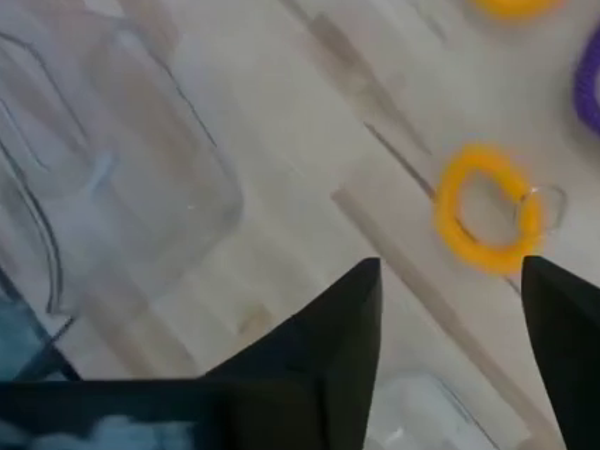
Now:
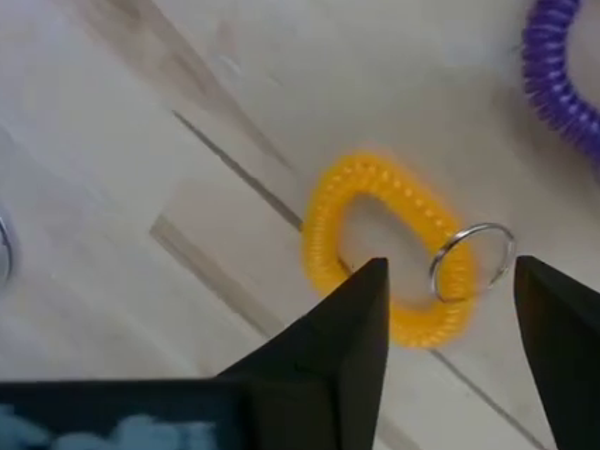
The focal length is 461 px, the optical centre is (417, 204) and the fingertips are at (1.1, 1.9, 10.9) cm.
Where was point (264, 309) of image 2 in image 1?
[400, 253]
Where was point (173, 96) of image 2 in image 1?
[365, 112]
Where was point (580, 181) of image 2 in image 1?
out of view
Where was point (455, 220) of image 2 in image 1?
[529, 183]
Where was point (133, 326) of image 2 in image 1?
[305, 264]
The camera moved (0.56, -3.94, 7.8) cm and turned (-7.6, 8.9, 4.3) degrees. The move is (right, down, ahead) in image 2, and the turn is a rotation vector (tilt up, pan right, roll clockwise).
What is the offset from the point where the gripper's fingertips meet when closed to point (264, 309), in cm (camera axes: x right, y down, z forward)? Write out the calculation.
Match in image 1: (400, 253)
Lens distortion: small
With the camera's turn undone = (400, 253) rotated by (7.6, -8.9, -4.3) degrees = (329, 196)
Disparity in y = 196 - 309 = -113 px
Pixels from centre = 196 - 204 = -8 px
Depth = (focal length * move down - pixels from centre * move ahead) / disparity = (461 * (-3.94) - (-8) * 7.8) / (-113) = (-1816.34 - (-62.4)) / (-113) = -1753.94 / (-113) = 15.5 cm
Right of the camera = (x - centre x) * depth / focal length = (264 - 417) * 15.5 / 461 = -5.1 cm
Down from the camera = (y - centre y) * depth / focal length = (309 - 204) * 15.5 / 461 = 3.5 cm
Offset = (right, down, depth) - fingertips = (-5.1, 3.5, 15.5) - (1.1, 1.9, 10.9) = (-6.2, 1.6, 4.6) cm
Would the fingertips close on that exact spot? no
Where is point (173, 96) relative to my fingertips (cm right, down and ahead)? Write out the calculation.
Match in image 1: (365, 112)
Lens distortion: small
With the camera's turn undone = (365, 112) rotated by (7.6, -8.9, -4.3) degrees = (277, 49)
Disparity in x = 277 - 173 = 104 px
Pixels from centre = 277 - 417 = -140 px
Depth = (focal length * move right - pixels from centre * move ahead) / disparity = (461 * 0.56 - (-140) * 7.8) / 104 = (258.16 - (-1092)) / 104 = 1350.16 / 104 = 13.0 cm
Right of the camera = (x - centre x) * depth / focal length = (173 - 417) * 13.0 / 461 = -6.9 cm
Down from the camera = (y - centre y) * depth / focal length = (96 - 204) * 13.0 / 461 = -3.0 cm
Offset = (right, down, depth) - fingertips = (-6.9, -3.0, 13.0) - (1.1, 1.9, 10.9) = (-8.0, -4.9, 2.1) cm
Would the fingertips close on that exact spot? no
